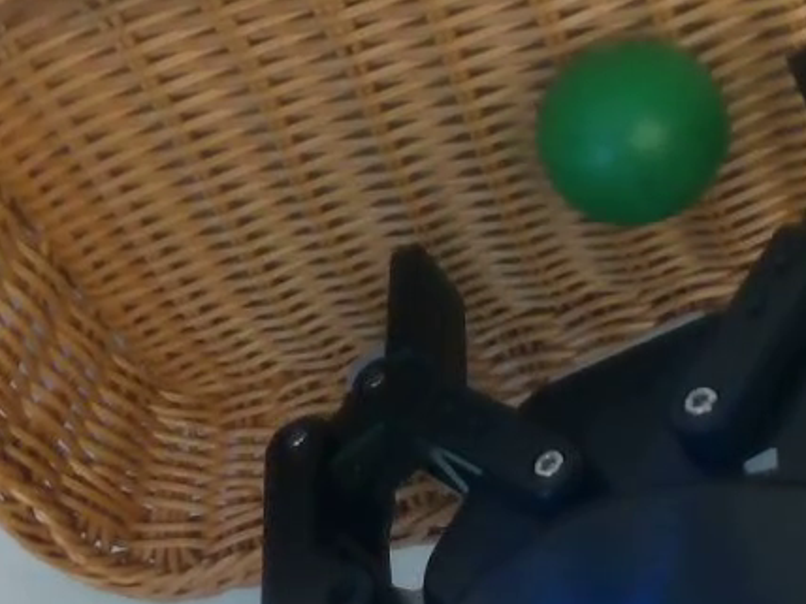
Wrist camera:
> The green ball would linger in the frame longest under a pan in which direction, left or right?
right
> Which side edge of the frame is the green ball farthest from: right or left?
left
